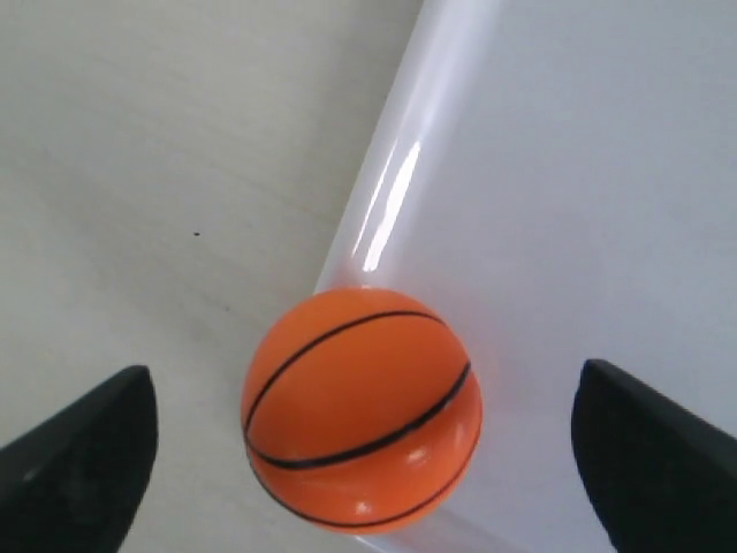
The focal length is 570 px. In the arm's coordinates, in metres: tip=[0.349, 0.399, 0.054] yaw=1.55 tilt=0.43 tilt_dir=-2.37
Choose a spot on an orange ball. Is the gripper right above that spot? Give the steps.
Orange ball: pixel (359, 406)
Going straight down, the gripper lands at: (364, 404)
Offset right in the picture ≈ 0.001 m
Offset up in the picture ≈ 0.001 m
Picture right, in the arm's axes = (cos(yaw), sin(yaw)) = (cos(1.55), sin(1.55)) = (0.021, 1.000)
Picture up, in the arm's axes = (-sin(yaw), cos(yaw)) = (-1.000, 0.021)
Move = offset right × picture right + offset up × picture up = 0.001 × (0.021, 1.000) + 0.001 × (-1.000, 0.021) = (-0.001, 0.001) m
New position = tip + move = (0.349, 0.399) + (-0.001, 0.001) = (0.348, 0.400) m
Distance to move = √((-0.001)² + 0.001²) = 0.001 m
Lined up (within 0.02 m)? 0.001 < 0.02, so yes
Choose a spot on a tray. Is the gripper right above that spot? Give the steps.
Tray: pixel (599, 173)
Going straight down, the gripper lands at: (364, 404)
Offset right in the picture ≈ 0.049 m
Offset up in the picture ≈ 0.052 m
Picture right, in the arm's axes = (cos(yaw), sin(yaw)) = (cos(1.55), sin(1.55)) = (0.021, 1.000)
Picture up, in the arm's axes = (-sin(yaw), cos(yaw)) = (-1.000, 0.021)
Move = offset right × picture right + offset up × picture up = 0.049 × (0.021, 1.000) + 0.052 × (-1.000, 0.021) = (-0.051, 0.050) m
New position = tip + move = (0.349, 0.399) + (-0.051, 0.050) = (0.298, 0.449) m
Distance to move = √((-0.051)² + 0.050²) = 0.071 m
Lined up (within 0.02 m)? 0.071 ≥ 0.02, so no
